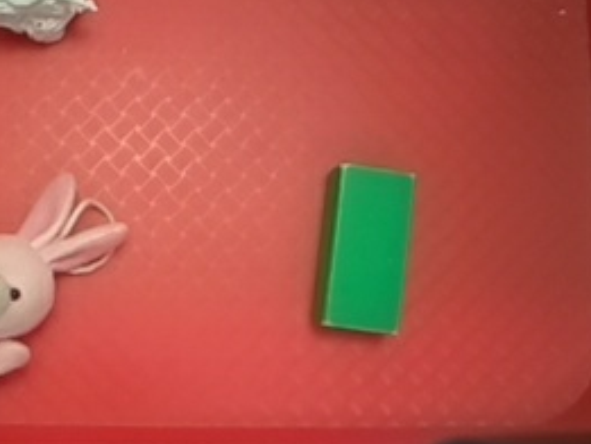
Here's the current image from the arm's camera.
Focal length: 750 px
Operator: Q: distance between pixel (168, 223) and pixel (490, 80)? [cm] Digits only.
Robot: 14.4
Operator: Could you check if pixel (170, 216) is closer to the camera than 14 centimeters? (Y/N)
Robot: N.
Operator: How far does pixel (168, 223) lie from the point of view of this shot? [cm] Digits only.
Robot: 28.8
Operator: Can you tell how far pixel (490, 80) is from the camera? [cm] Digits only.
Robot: 32.7
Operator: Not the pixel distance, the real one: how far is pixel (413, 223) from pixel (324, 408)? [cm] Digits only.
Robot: 8.1
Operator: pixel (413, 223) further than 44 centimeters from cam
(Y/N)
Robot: N.
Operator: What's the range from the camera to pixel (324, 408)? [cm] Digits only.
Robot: 29.3
